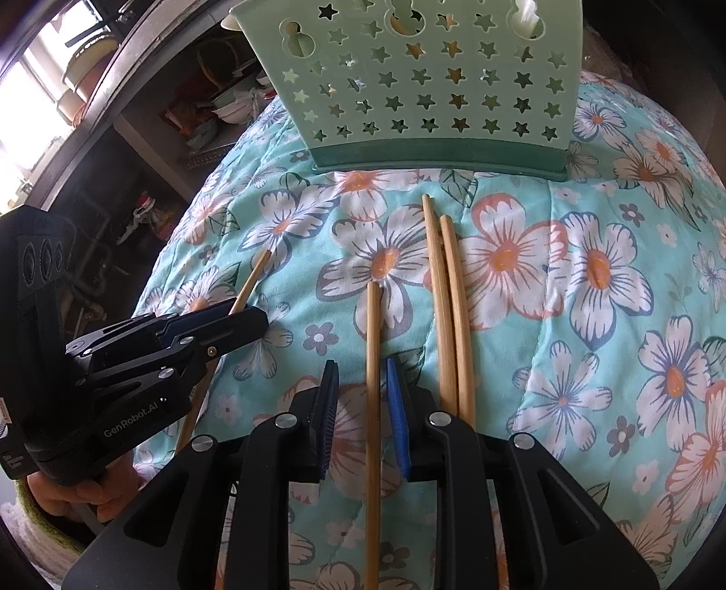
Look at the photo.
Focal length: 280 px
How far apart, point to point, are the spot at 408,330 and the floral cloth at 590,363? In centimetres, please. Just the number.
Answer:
8.7
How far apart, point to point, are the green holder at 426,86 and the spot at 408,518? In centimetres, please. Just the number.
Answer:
20.8
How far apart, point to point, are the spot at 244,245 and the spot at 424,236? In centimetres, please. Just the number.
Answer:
12.1
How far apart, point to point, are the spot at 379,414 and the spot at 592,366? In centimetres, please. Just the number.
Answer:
9.7
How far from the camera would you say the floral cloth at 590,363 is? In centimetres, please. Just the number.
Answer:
8.8
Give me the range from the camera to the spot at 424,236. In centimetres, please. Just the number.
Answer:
14.0
